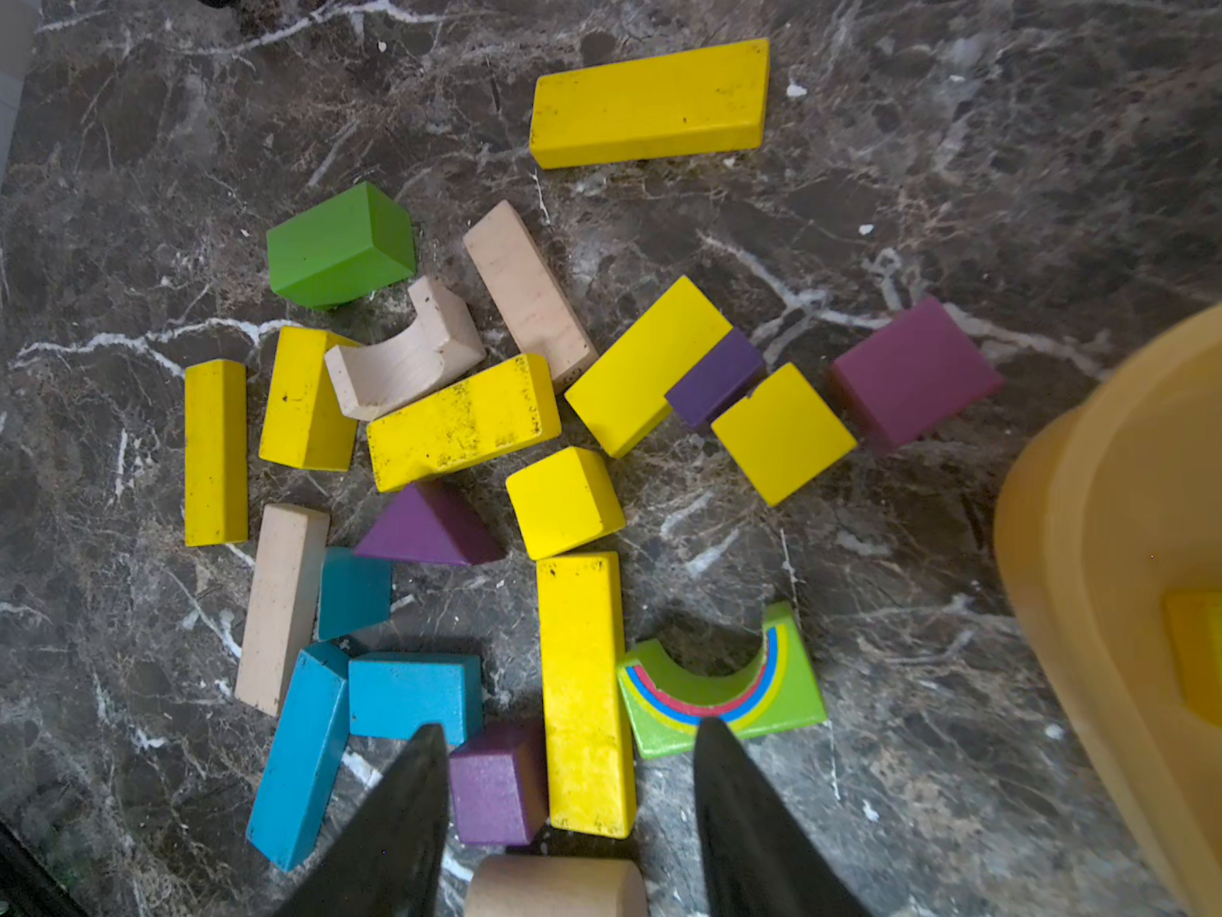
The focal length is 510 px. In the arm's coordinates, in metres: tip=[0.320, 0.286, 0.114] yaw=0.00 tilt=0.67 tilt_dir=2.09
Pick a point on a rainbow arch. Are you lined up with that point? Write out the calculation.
Rainbow arch: pixel (720, 691)
Spot straight below the gripper: (674, 631)
Gap right in the image: about 0.018 m
Gap up in the image: about -0.013 m
Image right, in the arm's axes = (cos(yaw), sin(yaw)) = (cos(0.00), sin(0.00)) = (1.000, 0.000)
Image up, in the arm's axes = (-sin(yaw), cos(yaw)) = (0.000, 1.000)
Move = gap right * image right + gap up * image up = 0.018 * (1.000, 0.000) + (-0.013) * (0.000, 1.000) = (0.018, -0.013) m
Target = tip + move = (0.320, 0.286) + (0.018, -0.013) = (0.338, 0.273) m
Distance to move = sqrt(0.018^2 + (-0.013)^2) = 0.022 m
Lined up (within 0.02 m)? 0.022 >= 0.02, so no
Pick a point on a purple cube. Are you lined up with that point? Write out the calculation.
Purple cube: pixel (497, 783)
Spot straight below the gripper: (674, 631)
Gap right in the image: about -0.057 m
Gap up in the image: about -0.048 m
Image right, in the arm's axes = (cos(yaw), sin(yaw)) = (cos(0.00), sin(0.00)) = (1.000, 0.000)
Image up, in the arm's axes = (-sin(yaw), cos(yaw)) = (0.000, 1.000)
Move = gap right * image right + gap up * image up = -0.057 * (1.000, 0.000) + (-0.048) * (0.000, 1.000) = (-0.057, -0.048) m
Target = tip + move = (0.320, 0.286) + (-0.057, -0.048) = (0.263, 0.238) m
Distance to move = sqrt((-0.057)^2 + (-0.048)^2) = 0.075 m
Lined up (within 0.02 m)? 0.075 >= 0.02, so no
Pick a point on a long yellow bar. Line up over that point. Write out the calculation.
Long yellow bar: pixel (585, 691)
Spot straight below the gripper: (674, 631)
Gap right in the image: about -0.029 m
Gap up in the image: about -0.019 m
Image right, in the arm's axes = (cos(yaw), sin(yaw)) = (cos(0.00), sin(0.00)) = (1.000, 0.000)
Image up, in the arm's axes = (-sin(yaw), cos(yaw)) = (0.000, 1.000)
Move = gap right * image right + gap up * image up = -0.029 * (1.000, 0.000) + (-0.019) * (0.000, 1.000) = (-0.029, -0.019) m
Target = tip + move = (0.320, 0.286) + (-0.029, -0.019) = (0.291, 0.267) m
Distance to move = sqrt((-0.029)^2 + (-0.019)^2) = 0.035 m
Lined up already (within 0.02 m)? 0.035 >= 0.02, so no
